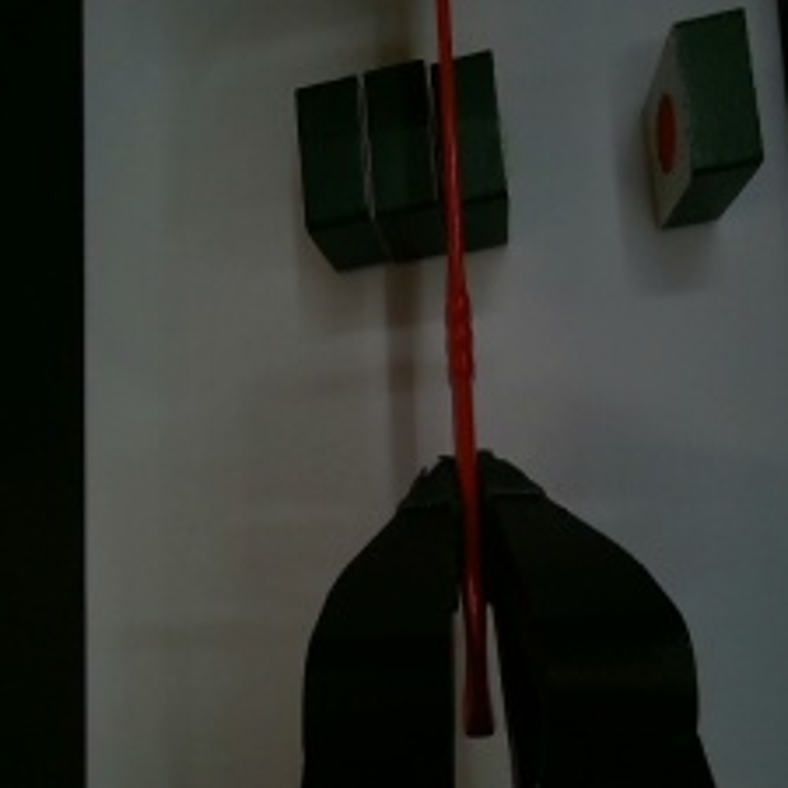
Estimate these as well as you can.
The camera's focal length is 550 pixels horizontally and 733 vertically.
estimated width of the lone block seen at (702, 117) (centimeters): 4
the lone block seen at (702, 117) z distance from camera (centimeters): 16
